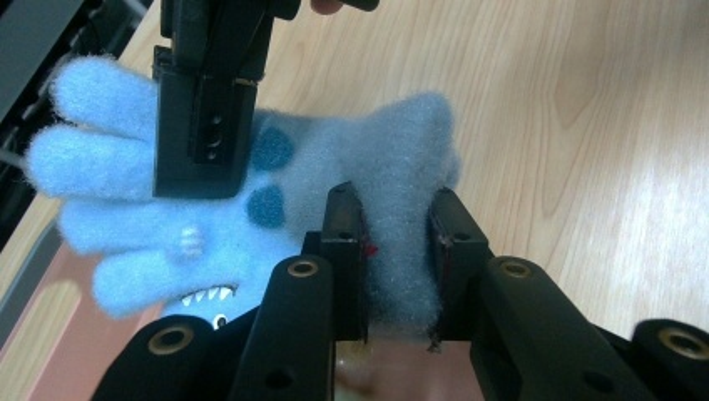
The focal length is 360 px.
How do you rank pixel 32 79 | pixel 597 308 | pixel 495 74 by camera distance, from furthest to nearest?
1. pixel 32 79
2. pixel 495 74
3. pixel 597 308

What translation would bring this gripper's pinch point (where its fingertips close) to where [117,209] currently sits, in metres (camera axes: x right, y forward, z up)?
(-0.087, 0.004, 0.005)

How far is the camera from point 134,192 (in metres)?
0.112

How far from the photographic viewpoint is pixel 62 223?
0.117 m

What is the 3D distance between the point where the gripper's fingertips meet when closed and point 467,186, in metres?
0.131

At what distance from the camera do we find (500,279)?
6.8 cm

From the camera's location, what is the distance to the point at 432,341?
0.080m

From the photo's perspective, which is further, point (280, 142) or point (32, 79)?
point (32, 79)

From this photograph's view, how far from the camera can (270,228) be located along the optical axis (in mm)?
98

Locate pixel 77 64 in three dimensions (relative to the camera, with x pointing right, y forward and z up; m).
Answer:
(-0.077, 0.100, 0.038)

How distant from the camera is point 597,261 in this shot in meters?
0.189

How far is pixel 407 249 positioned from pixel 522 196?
0.161 meters

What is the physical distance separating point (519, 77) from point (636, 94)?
6.6 cm

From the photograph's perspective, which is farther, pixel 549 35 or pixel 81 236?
pixel 549 35

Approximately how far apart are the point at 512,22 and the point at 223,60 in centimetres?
24.7

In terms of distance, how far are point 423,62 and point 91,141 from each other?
23.0 cm

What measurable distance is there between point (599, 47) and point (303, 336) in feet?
0.884

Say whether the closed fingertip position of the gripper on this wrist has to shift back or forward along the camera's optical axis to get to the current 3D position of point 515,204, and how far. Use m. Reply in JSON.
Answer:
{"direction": "forward", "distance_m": 0.100}

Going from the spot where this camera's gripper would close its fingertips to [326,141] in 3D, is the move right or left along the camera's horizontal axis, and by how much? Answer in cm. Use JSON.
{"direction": "left", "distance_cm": 1.7}

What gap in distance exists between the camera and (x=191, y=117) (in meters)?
0.096

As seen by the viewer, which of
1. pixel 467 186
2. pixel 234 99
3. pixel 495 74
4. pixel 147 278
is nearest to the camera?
pixel 234 99

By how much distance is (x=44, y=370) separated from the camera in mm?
222

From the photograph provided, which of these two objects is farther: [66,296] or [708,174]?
[66,296]

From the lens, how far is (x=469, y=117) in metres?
0.244

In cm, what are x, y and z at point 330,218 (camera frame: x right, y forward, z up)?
(-0.5, 8.0, -0.4)

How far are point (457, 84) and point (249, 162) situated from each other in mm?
194

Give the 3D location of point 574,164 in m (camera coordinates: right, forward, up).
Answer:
(0.128, 0.210, 0.021)
